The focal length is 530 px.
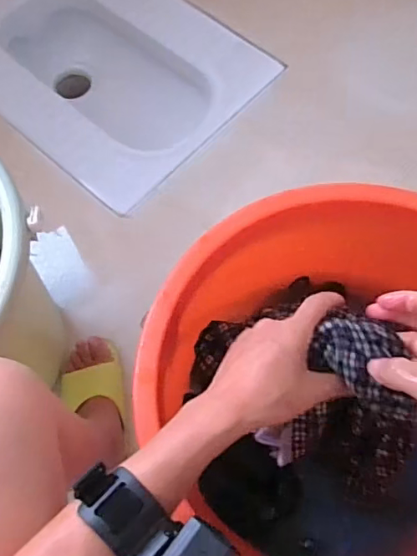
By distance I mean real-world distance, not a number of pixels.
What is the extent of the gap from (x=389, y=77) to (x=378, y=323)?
84.2 centimetres

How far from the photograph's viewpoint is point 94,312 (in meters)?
0.881

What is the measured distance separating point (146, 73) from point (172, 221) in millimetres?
496

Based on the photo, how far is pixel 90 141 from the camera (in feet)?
3.297

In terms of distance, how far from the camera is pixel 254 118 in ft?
3.232

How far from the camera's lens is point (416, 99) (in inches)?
41.26

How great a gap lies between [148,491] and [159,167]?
749 millimetres

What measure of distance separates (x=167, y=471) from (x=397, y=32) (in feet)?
3.517

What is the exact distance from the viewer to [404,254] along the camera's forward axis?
1.813 ft

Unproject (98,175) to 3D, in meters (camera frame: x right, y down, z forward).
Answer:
(-0.196, -0.179, 0.968)

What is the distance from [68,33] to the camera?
1.195 metres

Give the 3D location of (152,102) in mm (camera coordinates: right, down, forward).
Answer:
(-121, -381, 1193)

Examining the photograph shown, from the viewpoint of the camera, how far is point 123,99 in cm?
120.3

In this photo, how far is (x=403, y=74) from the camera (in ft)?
3.493

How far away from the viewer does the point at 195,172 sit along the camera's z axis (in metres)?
0.928

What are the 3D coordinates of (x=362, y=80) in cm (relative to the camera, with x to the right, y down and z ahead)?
(30.9, -39.1, 108.3)

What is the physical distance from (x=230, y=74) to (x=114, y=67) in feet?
1.126
